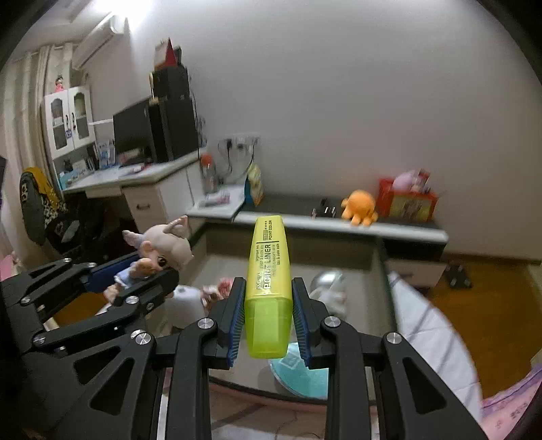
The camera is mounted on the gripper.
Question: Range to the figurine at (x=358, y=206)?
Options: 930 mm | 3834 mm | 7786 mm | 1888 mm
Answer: 930 mm

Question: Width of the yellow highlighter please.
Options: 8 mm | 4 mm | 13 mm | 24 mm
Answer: 24 mm

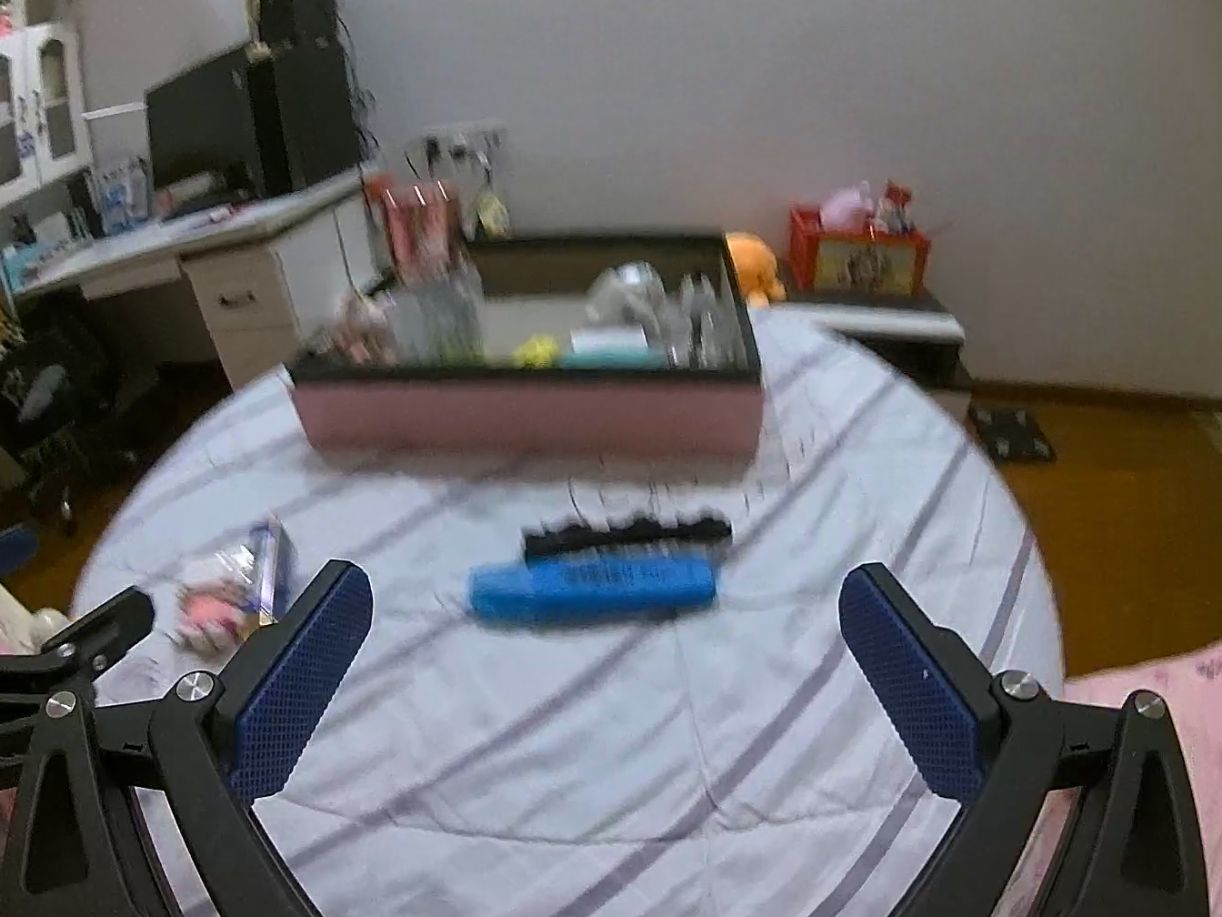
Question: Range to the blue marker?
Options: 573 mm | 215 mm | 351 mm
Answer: 215 mm

